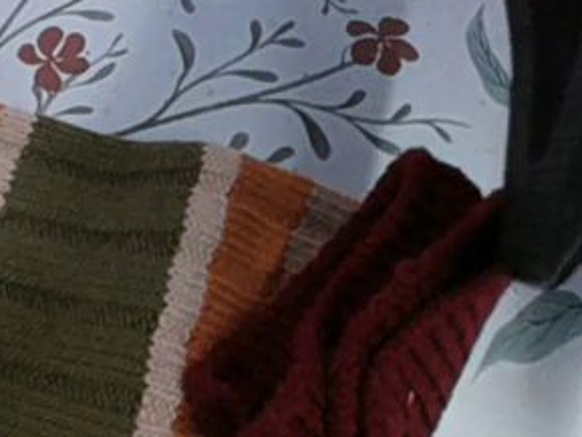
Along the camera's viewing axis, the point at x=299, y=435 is 9 cm out.
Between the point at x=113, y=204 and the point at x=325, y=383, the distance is 5 cm.
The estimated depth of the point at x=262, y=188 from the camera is 12 cm.
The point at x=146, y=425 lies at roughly 10 cm from the camera.
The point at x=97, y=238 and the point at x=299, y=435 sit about 4 cm from each other.
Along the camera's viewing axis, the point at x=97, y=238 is 11 cm out.
